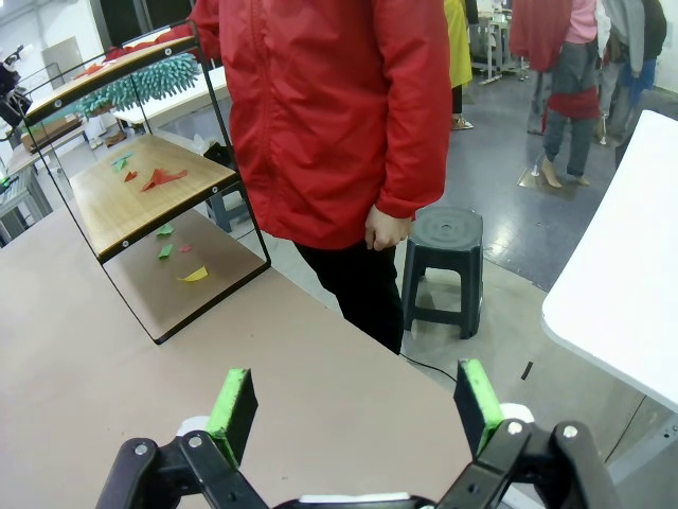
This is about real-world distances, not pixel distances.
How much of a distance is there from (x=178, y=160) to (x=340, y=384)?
408 millimetres

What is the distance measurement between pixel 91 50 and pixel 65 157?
1.66 meters

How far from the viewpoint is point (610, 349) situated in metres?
0.36

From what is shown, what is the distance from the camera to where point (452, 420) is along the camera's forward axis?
0.35 metres

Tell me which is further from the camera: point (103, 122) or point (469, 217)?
point (103, 122)

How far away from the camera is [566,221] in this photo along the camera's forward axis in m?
1.89

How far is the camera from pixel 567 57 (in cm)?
160.1

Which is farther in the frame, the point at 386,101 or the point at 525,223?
the point at 525,223

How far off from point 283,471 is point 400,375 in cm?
16.1

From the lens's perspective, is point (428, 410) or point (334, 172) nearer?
point (428, 410)

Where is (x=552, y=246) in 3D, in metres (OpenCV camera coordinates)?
(1.100, -0.091, 1.756)

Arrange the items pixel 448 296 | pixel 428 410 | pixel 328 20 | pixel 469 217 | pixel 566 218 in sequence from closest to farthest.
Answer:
pixel 428 410 → pixel 328 20 → pixel 469 217 → pixel 448 296 → pixel 566 218

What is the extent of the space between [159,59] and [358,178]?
1.178 ft

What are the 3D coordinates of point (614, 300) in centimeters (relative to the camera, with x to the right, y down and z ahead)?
(36.8, 4.8, 41.4)

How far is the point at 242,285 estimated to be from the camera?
550 millimetres

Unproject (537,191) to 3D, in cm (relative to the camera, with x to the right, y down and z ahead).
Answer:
(124.2, -45.5, 213.8)

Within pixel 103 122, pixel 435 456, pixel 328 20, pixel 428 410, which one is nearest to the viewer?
pixel 435 456

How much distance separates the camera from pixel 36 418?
398 mm

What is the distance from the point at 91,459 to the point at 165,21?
6999mm

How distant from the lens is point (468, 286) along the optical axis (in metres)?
1.29

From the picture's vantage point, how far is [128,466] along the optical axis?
77 millimetres

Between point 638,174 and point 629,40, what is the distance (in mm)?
2238

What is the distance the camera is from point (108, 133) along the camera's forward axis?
15.123ft
